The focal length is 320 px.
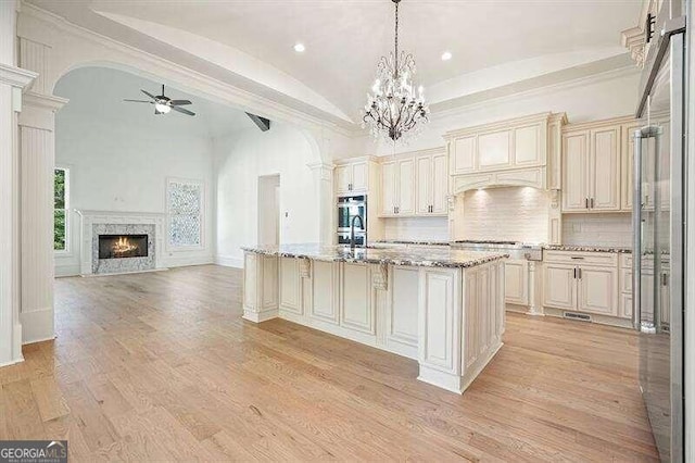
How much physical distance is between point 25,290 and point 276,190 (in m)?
6.26

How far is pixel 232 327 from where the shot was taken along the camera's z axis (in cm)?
352

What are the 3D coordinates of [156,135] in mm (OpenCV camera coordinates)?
(-4933, -2488, 8336)

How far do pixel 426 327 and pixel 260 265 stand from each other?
216 centimetres

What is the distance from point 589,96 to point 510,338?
3.52m

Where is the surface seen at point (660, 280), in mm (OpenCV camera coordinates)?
(1380, 218, 1419)

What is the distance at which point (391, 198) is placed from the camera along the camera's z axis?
6.03 metres

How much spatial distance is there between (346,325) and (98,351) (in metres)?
2.20

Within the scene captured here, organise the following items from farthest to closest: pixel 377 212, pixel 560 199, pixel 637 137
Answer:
pixel 377 212 → pixel 560 199 → pixel 637 137

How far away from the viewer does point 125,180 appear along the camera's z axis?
25.6 feet

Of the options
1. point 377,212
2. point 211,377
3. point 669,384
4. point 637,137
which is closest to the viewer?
point 669,384

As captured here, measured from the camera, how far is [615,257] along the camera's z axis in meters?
3.68

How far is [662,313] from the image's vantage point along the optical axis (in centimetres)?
138

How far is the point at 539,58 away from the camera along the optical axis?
4.34 meters

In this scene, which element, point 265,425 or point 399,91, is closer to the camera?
point 265,425

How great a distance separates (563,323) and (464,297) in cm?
250

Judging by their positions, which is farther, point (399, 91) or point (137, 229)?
point (137, 229)

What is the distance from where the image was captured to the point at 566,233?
4488 millimetres

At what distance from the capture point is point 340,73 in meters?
5.03

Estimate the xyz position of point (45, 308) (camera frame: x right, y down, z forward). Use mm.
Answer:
(-2859, 724, 3045)

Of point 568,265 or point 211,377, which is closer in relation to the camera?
point 211,377

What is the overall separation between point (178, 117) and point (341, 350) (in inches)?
314

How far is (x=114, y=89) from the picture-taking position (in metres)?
6.96
